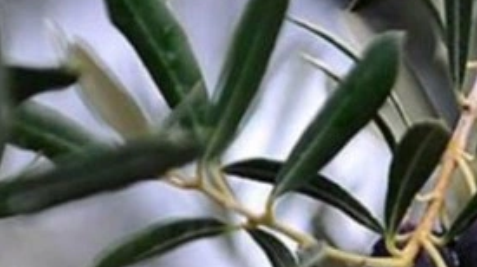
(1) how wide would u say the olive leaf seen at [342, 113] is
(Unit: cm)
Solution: about 0.8 cm
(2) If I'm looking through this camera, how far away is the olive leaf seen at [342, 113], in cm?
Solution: about 57.3 cm
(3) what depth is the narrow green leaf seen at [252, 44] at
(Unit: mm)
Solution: about 581 mm
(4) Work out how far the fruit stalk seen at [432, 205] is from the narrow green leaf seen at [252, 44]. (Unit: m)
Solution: about 0.052 m
